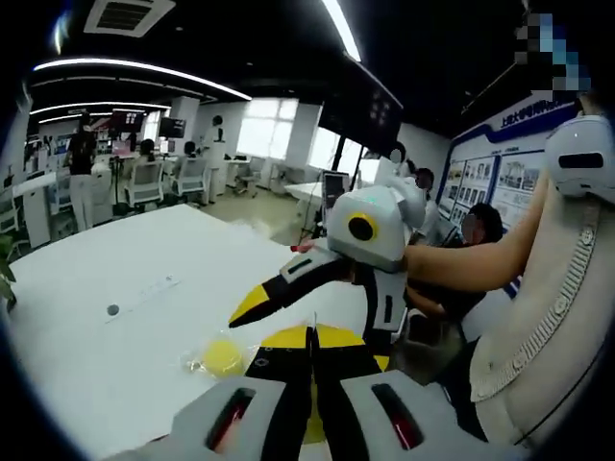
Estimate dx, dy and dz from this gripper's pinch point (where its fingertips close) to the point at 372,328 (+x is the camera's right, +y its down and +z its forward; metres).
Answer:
(0.051, 0.028, 0.020)

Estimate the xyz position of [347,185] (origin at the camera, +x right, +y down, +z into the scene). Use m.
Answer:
(0.204, -0.252, 1.120)

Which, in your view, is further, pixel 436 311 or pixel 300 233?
pixel 300 233

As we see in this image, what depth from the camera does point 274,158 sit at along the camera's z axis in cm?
518.5

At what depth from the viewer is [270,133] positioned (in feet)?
16.589

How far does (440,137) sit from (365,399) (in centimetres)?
511.3

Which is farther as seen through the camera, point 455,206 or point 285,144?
point 285,144

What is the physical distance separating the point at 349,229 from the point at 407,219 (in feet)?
0.179

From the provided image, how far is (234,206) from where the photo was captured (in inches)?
147.87

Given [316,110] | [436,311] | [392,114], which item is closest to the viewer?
[436,311]

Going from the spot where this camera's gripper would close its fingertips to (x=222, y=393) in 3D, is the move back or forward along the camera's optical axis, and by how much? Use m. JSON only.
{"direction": "back", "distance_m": 0.078}

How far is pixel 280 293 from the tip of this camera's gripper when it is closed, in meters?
0.062

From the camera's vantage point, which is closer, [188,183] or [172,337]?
[172,337]

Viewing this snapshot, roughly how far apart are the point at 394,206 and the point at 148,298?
585 mm

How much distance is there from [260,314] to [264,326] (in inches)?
12.65

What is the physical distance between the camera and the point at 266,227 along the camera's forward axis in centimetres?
314.8

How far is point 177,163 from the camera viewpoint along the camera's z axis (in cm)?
243.3

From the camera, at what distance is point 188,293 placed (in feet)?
1.537

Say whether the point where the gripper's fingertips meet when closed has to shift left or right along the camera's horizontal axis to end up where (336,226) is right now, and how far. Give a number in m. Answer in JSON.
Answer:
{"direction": "right", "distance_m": 0.025}

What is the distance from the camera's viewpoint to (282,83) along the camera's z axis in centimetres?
368.4

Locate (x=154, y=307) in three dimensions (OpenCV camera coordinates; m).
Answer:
(-0.395, 0.194, 0.373)

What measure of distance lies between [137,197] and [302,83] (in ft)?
12.751

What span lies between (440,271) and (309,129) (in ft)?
17.225

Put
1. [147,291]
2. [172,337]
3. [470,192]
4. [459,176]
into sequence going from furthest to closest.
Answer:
[459,176], [470,192], [147,291], [172,337]

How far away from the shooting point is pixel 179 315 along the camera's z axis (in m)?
0.389

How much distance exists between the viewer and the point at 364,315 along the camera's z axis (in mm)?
566

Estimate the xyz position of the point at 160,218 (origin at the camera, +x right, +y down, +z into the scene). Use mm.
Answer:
(-757, -61, 824)
